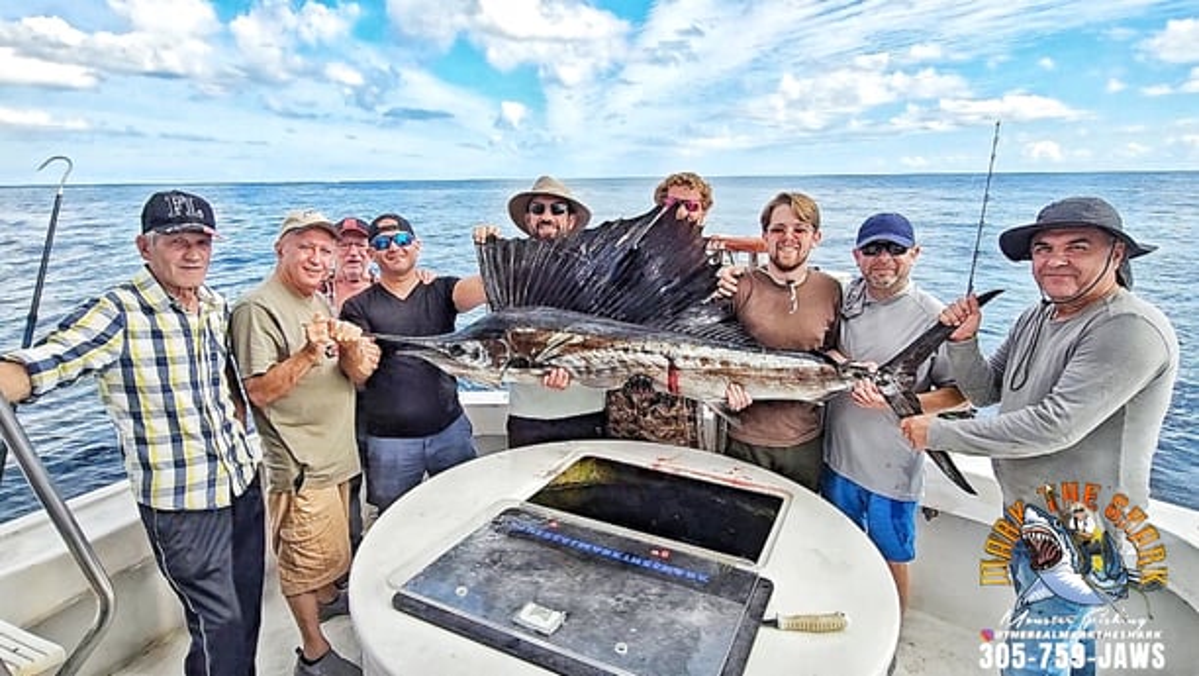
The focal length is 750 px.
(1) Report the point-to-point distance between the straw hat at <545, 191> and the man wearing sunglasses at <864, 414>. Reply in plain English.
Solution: Somewhere around 1.42 metres.
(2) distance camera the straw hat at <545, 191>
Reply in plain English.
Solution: About 2.88 metres.
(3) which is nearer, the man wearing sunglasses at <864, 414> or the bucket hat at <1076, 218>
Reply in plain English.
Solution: It looks like the bucket hat is nearer.
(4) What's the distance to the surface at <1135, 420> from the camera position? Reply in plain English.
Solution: 1.91 metres.
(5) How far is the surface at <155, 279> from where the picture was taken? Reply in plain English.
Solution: It's 2.06 metres away.
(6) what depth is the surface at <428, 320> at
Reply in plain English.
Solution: Roughly 2.81 metres.
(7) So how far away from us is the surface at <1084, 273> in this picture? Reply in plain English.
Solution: Close to 1.94 metres.
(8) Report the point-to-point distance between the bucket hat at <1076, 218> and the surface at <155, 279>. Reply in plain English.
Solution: It comes to 2.45 metres.
